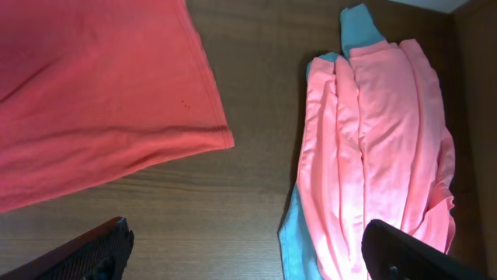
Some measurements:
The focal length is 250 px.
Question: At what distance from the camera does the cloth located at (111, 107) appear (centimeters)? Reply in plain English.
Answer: The range from the camera to the cloth located at (111, 107) is 38.2 cm.

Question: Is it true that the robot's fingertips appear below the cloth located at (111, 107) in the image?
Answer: Yes.

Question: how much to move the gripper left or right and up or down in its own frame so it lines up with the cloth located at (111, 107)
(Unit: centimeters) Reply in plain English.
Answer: The in-plane displacement from the gripper axis to the cloth located at (111, 107) amounts to 20.8 cm to the left and 4.4 cm down.

